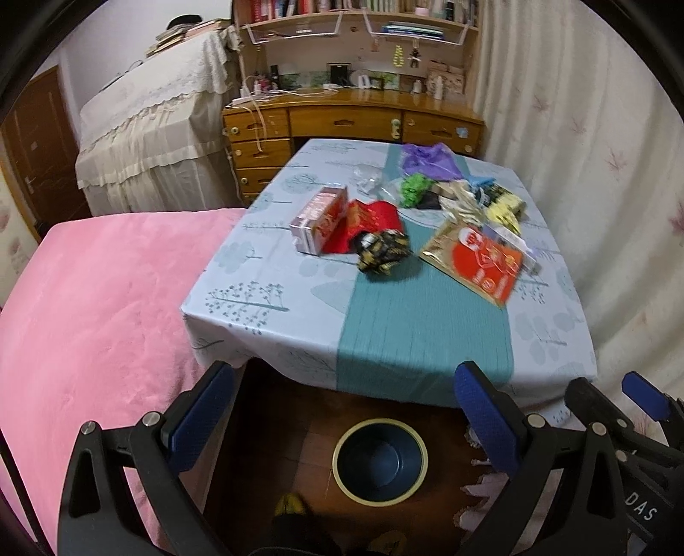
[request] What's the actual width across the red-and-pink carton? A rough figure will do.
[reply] 6 centimetres
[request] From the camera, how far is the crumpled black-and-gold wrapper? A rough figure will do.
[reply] 33 centimetres
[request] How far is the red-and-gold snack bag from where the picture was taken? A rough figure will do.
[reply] 36 centimetres
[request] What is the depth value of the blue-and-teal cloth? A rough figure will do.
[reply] 30 centimetres
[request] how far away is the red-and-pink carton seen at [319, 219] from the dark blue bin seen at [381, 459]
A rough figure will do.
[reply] 77 centimetres
